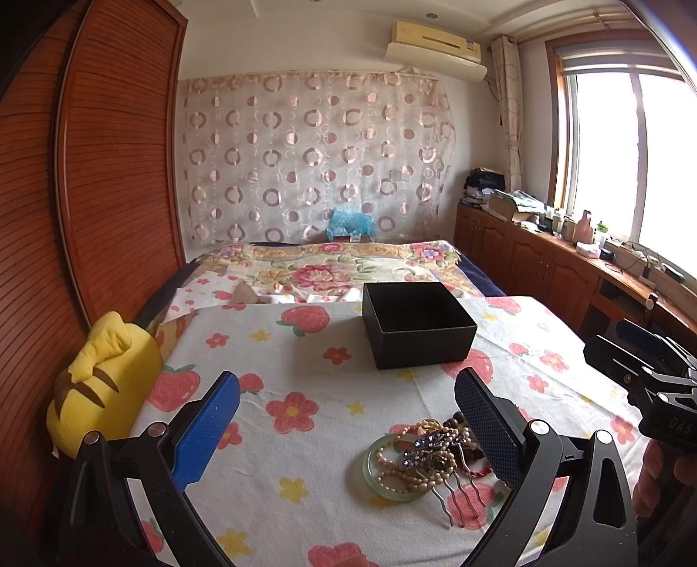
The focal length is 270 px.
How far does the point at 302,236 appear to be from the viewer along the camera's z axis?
2.166 metres

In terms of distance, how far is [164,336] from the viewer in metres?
0.534

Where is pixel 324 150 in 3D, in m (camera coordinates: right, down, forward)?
(-0.186, -1.136, 1.865)

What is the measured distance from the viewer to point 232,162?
178.1 centimetres

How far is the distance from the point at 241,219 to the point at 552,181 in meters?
2.489

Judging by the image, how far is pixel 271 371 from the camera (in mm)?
311

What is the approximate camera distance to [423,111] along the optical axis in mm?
1762

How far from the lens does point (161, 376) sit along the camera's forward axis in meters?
0.276

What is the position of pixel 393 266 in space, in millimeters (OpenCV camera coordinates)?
(225, -151, 1328)

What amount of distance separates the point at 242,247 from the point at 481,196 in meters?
1.874

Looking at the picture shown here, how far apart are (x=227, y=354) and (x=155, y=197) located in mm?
1011

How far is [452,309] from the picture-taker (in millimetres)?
368

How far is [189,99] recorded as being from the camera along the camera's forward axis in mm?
1436

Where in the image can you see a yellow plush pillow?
[105,384]

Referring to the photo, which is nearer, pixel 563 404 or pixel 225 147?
pixel 563 404

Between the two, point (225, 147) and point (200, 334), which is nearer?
point (200, 334)

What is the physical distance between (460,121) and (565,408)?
7.930 feet

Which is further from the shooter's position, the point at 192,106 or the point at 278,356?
the point at 192,106
